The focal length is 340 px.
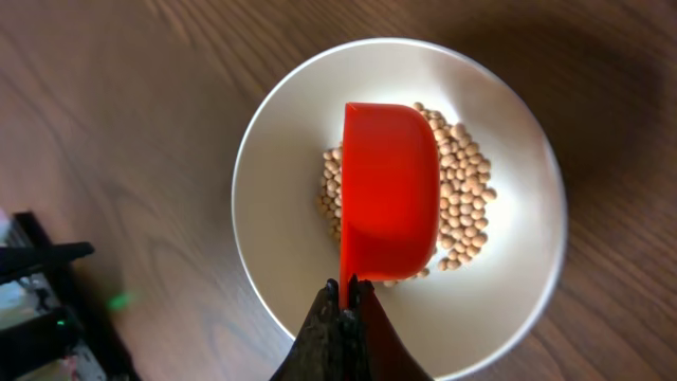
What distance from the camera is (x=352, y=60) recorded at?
172 millimetres

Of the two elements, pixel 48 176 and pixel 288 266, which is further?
pixel 48 176

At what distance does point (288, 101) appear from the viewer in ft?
0.631

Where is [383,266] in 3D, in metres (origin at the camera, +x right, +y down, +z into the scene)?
(0.014, 0.022, 0.098)

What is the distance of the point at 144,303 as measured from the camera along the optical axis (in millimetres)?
419

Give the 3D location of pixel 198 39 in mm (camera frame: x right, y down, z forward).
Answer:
(-138, -150, 343)

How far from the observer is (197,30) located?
0.343 meters

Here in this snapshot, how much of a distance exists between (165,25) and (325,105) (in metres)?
0.265

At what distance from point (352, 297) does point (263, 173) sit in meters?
0.142

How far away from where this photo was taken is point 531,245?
0.512 ft

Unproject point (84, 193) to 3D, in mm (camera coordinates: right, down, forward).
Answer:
(-338, 6, 457)

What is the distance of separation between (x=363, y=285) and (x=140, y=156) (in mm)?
393

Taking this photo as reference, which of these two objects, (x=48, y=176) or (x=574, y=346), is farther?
(x=48, y=176)

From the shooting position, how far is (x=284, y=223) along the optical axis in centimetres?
22.6

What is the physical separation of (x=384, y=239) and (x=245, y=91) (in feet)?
0.878

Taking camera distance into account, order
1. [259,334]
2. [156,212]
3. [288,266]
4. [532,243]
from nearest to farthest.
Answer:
[532,243], [288,266], [259,334], [156,212]

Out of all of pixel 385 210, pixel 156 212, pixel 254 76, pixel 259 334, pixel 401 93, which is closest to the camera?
pixel 385 210

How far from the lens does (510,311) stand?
153 mm

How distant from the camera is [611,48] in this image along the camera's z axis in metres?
0.200

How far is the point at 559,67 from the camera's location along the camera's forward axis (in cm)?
21.3

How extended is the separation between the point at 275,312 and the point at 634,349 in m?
0.219

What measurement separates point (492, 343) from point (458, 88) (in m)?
0.118

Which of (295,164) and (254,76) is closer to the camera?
(295,164)
